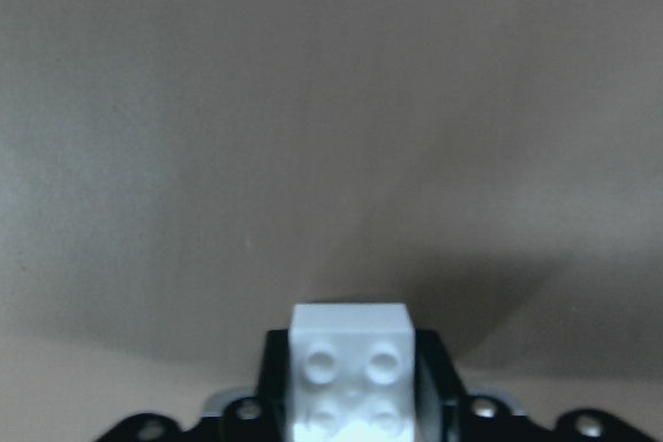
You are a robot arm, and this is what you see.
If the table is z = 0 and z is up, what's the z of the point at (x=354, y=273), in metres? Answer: 0.000 m
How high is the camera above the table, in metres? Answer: 0.154 m
